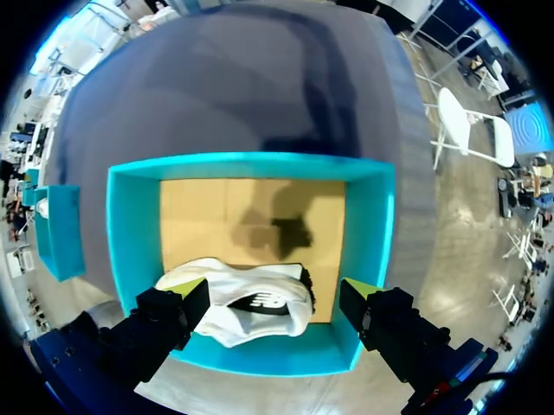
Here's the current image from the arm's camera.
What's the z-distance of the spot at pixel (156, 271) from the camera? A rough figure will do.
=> Maybe 12 in.
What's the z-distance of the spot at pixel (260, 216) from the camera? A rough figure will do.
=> Maybe 12 in.
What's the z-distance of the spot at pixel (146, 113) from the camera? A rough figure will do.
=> Maybe 12 in.
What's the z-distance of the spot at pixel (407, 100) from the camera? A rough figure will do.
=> Maybe 11 in.
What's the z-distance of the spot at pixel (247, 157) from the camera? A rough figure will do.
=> Maybe 7 in.
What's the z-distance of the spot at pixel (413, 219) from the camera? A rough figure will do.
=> Maybe 12 in.
